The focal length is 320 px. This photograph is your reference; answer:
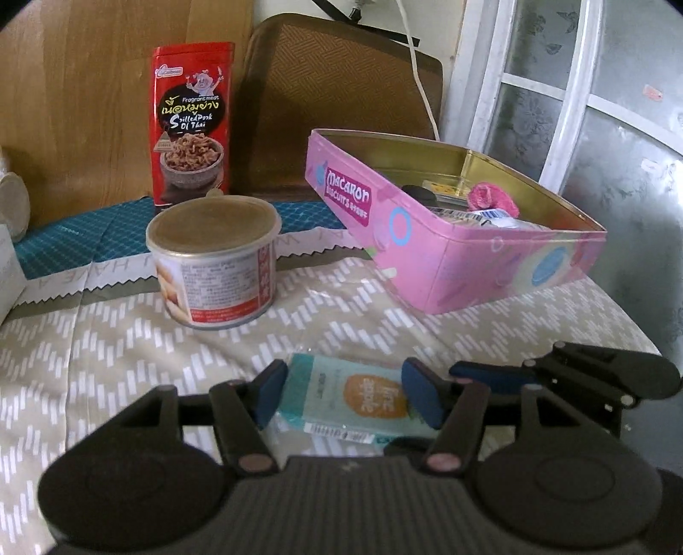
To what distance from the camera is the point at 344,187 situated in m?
0.30

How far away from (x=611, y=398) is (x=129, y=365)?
247 millimetres

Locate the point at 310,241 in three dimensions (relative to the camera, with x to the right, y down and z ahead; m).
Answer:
(-0.035, -0.045, 0.279)

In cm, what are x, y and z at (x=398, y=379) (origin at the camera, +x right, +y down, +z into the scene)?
(2.3, 4.2, 14.8)

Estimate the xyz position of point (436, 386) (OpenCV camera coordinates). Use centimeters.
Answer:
(3.0, 3.3, 10.7)

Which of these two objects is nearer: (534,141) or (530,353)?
(530,353)

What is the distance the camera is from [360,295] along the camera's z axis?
0.23 metres

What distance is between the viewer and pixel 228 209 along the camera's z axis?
0.635ft

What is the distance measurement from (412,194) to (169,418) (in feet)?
1.18

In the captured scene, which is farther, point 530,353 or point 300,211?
point 300,211

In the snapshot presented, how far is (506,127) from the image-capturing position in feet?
1.64

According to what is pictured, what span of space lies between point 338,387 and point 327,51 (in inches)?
17.82

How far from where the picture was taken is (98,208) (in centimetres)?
33.7

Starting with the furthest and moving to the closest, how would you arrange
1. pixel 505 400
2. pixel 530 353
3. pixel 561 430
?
1. pixel 530 353
2. pixel 505 400
3. pixel 561 430

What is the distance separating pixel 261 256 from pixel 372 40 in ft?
1.42

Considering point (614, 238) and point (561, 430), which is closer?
point (561, 430)

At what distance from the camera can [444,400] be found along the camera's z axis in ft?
0.32

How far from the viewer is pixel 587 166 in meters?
0.36

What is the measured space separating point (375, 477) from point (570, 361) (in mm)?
144

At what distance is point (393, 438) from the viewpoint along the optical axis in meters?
0.13

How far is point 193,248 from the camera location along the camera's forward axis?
0.15 meters

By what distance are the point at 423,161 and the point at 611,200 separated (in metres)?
0.32

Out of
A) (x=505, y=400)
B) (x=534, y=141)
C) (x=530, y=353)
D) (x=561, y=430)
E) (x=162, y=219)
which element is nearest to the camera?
(x=561, y=430)
